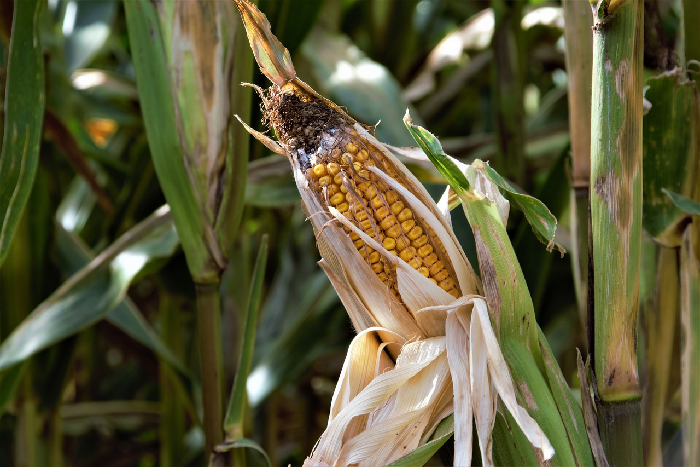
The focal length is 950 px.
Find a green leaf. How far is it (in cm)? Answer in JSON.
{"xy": [246, 350], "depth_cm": 53.8}
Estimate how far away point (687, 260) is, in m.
0.506
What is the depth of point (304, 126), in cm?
42.8
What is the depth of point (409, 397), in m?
0.424
